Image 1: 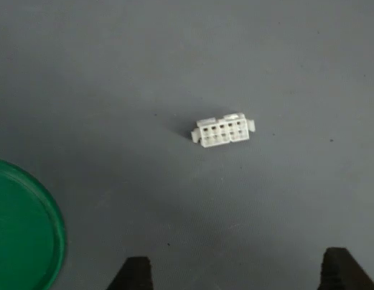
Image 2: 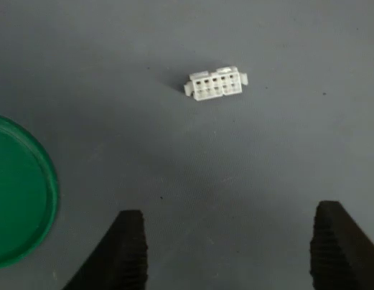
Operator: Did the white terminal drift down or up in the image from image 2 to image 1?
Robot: Down
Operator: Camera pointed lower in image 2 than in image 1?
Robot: Yes
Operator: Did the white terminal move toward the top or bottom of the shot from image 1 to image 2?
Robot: Top
